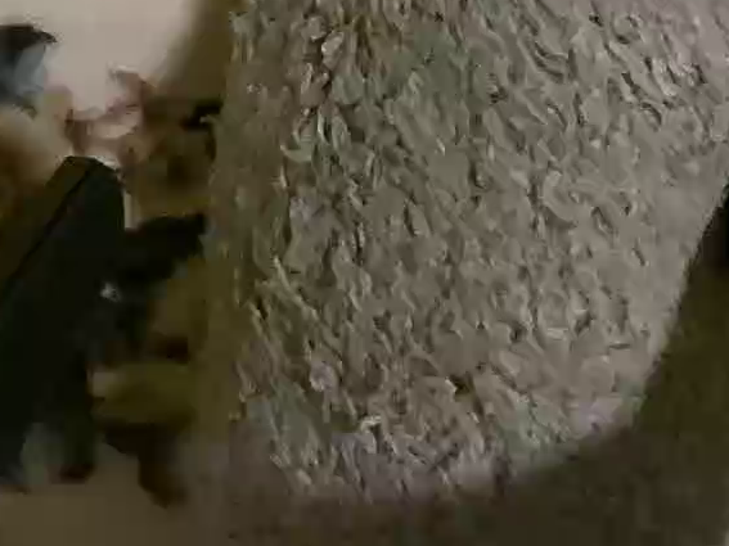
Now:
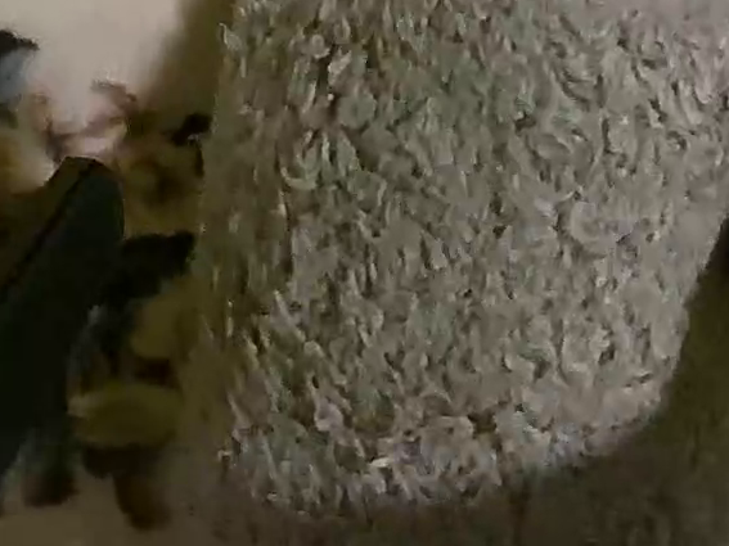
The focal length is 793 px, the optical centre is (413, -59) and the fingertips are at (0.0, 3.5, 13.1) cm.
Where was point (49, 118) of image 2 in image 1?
[69, 108]
